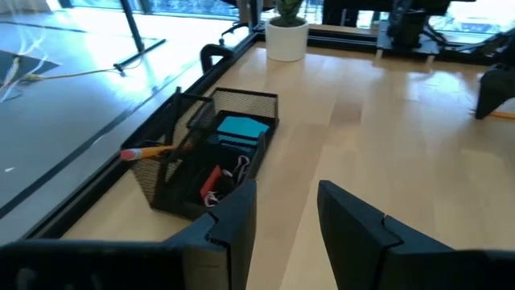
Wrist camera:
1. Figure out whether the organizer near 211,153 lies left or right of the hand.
I'd say left.
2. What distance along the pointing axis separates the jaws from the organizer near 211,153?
217 mm in the pointing direction.
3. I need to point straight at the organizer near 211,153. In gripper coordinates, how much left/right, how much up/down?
Go 74 mm to the left and 66 mm down.
